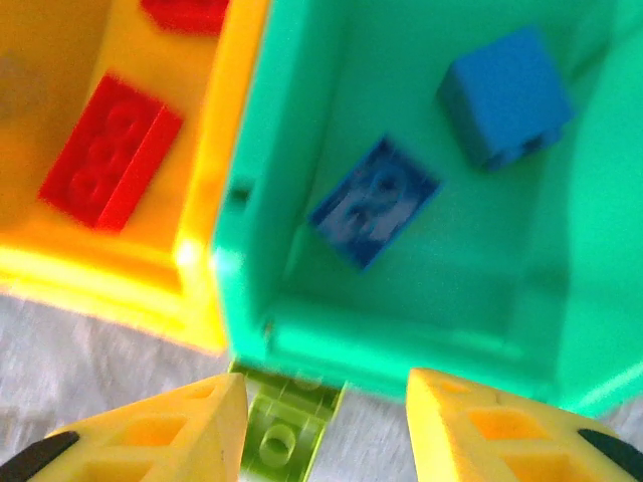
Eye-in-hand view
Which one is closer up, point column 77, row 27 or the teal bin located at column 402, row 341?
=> The teal bin located at column 402, row 341 is closer to the camera.
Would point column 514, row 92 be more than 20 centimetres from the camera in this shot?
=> No
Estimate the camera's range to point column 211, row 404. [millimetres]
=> Close to 74 millimetres.
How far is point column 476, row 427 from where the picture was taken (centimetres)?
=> Around 7.1 centimetres.
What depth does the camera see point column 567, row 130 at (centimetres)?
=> That's 15.4 centimetres.
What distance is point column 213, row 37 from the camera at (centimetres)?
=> Approximately 18.5 centimetres.
